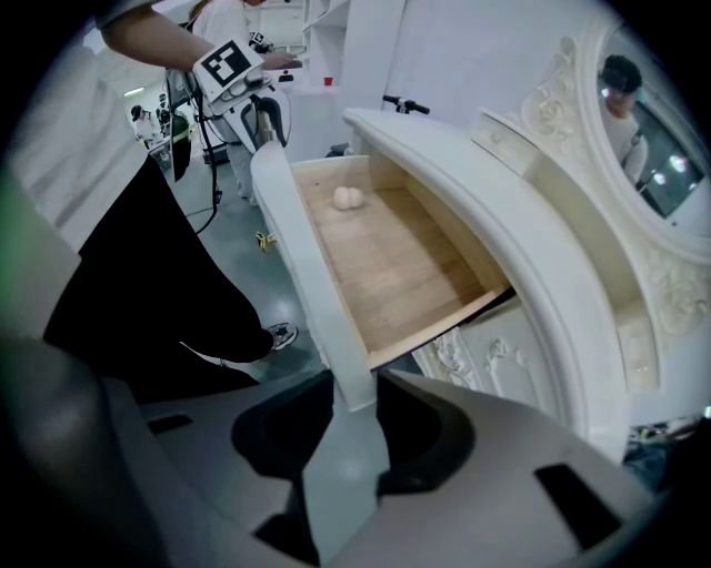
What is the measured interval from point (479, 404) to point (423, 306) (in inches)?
7.43

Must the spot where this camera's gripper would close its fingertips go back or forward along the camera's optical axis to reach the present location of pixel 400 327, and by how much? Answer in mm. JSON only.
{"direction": "forward", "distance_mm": 94}

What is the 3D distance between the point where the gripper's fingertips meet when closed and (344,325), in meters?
0.027

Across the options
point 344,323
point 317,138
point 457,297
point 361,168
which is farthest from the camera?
point 317,138

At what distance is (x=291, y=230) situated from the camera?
0.418 feet

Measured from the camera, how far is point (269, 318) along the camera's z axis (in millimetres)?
813

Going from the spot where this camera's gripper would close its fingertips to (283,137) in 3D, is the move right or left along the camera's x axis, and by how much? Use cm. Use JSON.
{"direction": "left", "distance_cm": 11.9}

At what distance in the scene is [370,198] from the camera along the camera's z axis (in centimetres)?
31.8

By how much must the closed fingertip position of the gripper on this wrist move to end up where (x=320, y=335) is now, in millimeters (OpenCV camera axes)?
(-18, -20, 2)

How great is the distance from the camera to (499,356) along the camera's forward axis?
0.167m

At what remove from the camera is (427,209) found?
0.322 meters

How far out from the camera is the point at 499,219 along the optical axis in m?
0.127

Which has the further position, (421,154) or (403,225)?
(403,225)

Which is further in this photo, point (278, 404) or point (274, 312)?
point (274, 312)

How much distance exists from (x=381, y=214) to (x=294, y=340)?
709 mm

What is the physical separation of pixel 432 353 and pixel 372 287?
0.301 m

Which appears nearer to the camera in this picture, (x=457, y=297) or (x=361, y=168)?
(x=457, y=297)

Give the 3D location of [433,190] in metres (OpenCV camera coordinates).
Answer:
(0.090, -0.114, 0.174)

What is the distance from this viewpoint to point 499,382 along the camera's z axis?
167 mm

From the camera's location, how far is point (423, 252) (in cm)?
27.5

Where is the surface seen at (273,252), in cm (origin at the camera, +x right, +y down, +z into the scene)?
(-52.4, -21.0, 97.7)

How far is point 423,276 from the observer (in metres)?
0.253

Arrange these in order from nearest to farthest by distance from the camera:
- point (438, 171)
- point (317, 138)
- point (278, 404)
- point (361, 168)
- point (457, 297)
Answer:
point (278, 404), point (438, 171), point (457, 297), point (361, 168), point (317, 138)

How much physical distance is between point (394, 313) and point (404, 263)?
0.092 meters

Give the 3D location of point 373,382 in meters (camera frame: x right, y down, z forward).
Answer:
(0.010, 0.062, 0.100)

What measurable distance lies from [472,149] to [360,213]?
0.925 ft

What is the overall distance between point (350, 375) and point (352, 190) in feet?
0.975
